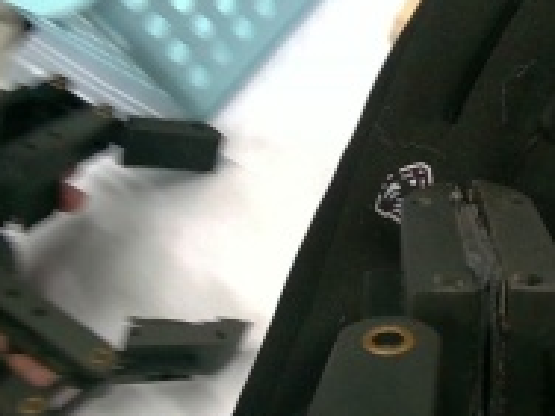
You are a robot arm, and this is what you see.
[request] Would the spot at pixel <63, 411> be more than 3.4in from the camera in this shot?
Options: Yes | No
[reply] Yes
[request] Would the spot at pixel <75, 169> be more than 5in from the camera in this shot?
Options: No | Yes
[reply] Yes
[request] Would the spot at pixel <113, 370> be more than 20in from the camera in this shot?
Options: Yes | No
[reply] No
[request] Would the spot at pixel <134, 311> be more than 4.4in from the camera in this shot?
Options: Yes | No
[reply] Yes
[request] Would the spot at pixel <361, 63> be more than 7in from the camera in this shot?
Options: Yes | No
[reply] Yes
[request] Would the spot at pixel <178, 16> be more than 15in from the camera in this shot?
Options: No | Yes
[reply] No
